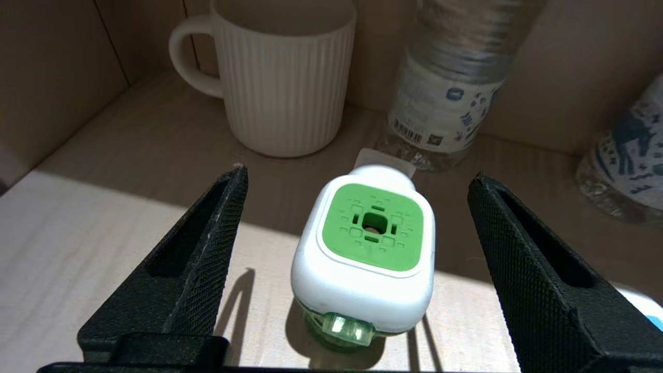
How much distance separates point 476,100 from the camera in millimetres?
216

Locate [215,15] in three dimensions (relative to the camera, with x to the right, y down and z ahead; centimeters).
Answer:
(-6.9, -10.2, 19.6)

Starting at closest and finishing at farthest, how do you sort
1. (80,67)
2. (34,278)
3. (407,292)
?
(407,292) < (34,278) < (80,67)

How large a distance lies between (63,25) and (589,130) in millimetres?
402

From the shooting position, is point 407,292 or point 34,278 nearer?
point 407,292

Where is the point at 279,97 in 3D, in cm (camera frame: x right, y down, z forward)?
(-3.5, -6.1, 22.0)

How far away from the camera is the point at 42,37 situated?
0.215m

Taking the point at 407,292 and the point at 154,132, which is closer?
the point at 407,292

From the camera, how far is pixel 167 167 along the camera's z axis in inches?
9.25

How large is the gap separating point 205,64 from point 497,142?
0.250 meters

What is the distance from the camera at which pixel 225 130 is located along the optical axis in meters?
0.266

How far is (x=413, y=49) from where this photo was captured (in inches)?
8.38

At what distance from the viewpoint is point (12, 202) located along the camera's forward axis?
0.664 feet

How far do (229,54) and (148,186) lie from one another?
0.101 meters

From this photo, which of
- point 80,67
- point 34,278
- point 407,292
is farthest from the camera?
point 80,67

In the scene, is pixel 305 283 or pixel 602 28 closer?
pixel 305 283

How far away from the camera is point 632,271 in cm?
22.2

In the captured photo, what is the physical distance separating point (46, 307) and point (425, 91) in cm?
24.4

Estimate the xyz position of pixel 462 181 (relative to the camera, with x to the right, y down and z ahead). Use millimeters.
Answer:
(97, -7, 255)

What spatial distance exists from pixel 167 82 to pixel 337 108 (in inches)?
6.15

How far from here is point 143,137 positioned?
249mm

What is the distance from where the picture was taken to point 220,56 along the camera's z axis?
0.215m

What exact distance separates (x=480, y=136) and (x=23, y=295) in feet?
1.067
